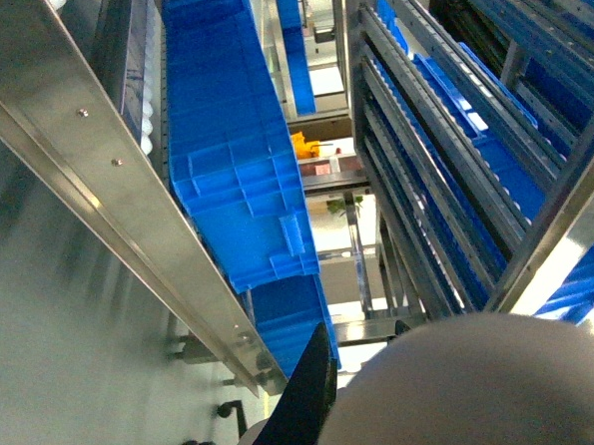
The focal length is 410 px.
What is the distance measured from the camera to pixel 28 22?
0.915 feet

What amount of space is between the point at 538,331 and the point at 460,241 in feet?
2.801

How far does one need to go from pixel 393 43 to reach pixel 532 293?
0.737 meters

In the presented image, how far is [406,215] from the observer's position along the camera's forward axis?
4.126 ft

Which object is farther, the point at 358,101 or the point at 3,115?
the point at 358,101

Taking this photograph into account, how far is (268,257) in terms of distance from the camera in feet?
2.026

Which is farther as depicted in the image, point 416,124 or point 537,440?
point 416,124

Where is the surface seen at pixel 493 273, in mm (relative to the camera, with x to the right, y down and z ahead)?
(380, 99, 755)

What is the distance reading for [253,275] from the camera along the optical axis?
654 mm

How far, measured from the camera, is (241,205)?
53.3cm

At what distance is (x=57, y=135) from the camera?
358 mm

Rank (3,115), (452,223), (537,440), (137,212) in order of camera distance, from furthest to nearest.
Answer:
(452,223), (137,212), (3,115), (537,440)

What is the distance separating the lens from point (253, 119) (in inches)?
20.80

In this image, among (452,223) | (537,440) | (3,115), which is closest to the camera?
(537,440)

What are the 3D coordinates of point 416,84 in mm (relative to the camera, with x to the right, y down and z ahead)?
(278, -321, 928)

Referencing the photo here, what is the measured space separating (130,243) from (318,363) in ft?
1.454

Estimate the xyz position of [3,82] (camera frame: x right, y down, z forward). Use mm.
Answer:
(-223, -107, 314)

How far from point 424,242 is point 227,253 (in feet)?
2.392

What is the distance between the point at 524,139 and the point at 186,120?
512mm

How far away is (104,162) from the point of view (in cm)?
38.7

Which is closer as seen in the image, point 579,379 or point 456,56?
point 579,379

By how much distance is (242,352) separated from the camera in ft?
2.620

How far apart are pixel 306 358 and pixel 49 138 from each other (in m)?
0.363
